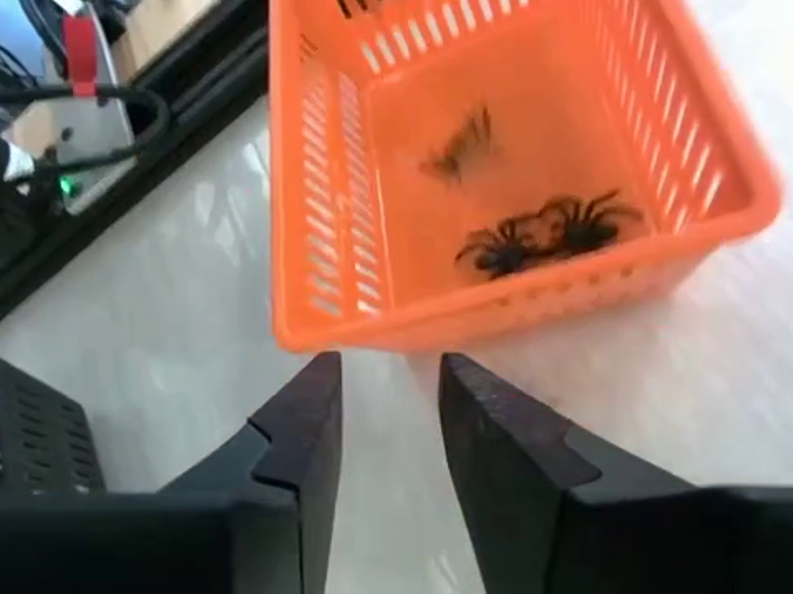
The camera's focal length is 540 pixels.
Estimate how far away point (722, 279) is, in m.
0.148
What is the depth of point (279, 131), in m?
0.172
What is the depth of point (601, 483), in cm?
6.0
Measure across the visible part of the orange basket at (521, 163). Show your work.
True span ≈ 12.2 cm
Edge pixels: (271, 175), (776, 170)
Span in the image = √((776 − 271)² + (175 − 170)²) = 505 px
